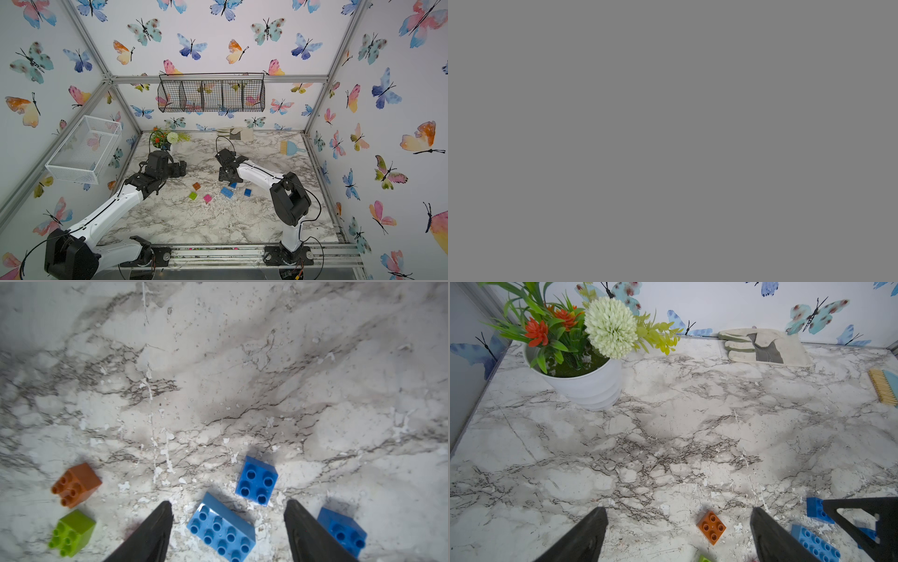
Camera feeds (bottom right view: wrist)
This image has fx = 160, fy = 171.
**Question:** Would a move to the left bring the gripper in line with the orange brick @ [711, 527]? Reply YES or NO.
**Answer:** NO.

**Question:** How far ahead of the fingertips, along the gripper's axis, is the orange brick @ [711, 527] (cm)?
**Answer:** 8.5

